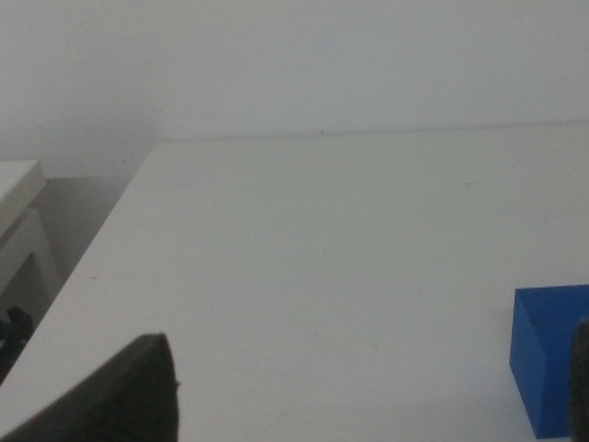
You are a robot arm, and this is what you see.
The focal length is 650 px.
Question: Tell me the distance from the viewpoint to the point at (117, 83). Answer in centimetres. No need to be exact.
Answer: ~64 centimetres

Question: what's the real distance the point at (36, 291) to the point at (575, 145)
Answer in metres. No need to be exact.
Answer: ~0.54 metres

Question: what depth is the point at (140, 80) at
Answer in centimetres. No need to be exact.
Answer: ~64 centimetres

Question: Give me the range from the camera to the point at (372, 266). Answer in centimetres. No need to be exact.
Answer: ~44 centimetres

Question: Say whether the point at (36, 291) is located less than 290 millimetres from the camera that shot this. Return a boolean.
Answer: False

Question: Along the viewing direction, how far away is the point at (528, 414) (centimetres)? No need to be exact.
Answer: ~31 centimetres

